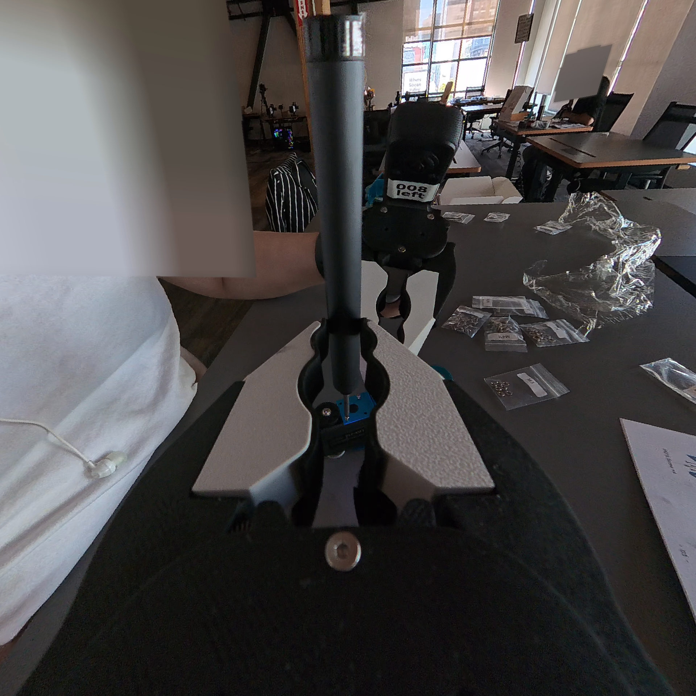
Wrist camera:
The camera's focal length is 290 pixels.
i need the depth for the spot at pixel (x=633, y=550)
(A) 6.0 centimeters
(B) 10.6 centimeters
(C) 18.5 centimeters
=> (C) 18.5 centimeters
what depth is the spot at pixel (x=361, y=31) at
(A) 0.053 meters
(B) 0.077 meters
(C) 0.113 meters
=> (B) 0.077 meters
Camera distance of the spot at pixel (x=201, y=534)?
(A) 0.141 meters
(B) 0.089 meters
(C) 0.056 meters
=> (C) 0.056 meters
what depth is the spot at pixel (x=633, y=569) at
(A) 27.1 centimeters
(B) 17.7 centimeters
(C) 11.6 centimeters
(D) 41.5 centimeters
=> (B) 17.7 centimeters
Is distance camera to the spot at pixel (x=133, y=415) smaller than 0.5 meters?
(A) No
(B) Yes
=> (B) Yes
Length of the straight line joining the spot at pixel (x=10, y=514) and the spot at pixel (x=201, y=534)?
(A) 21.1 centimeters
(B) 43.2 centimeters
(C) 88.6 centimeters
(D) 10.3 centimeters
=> (A) 21.1 centimeters
